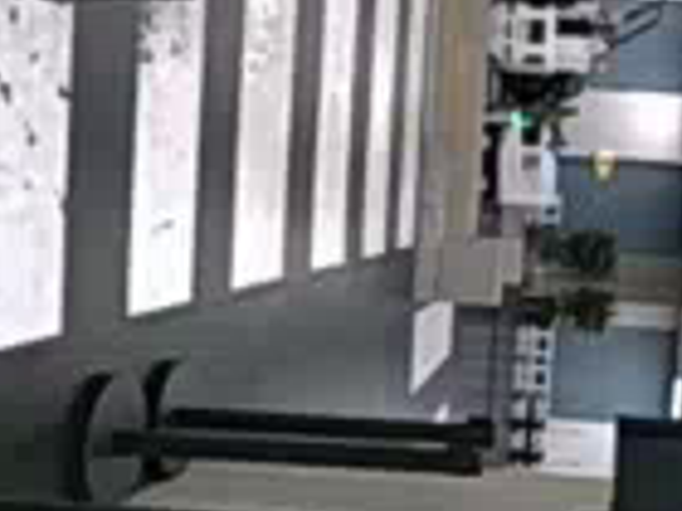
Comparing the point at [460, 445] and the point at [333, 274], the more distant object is the point at [333, 274].
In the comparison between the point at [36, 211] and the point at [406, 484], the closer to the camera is the point at [36, 211].
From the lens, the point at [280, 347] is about 12.9 feet away.
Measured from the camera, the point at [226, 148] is 10.6 feet away.
